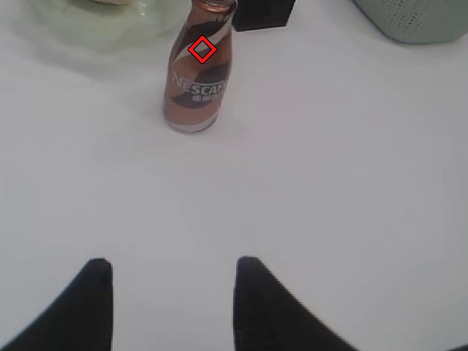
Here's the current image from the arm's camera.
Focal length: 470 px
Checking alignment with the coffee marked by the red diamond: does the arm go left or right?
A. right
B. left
A. right
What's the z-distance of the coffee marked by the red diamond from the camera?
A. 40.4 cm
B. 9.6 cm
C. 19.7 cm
A. 40.4 cm
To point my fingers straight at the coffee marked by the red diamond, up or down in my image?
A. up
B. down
A. up
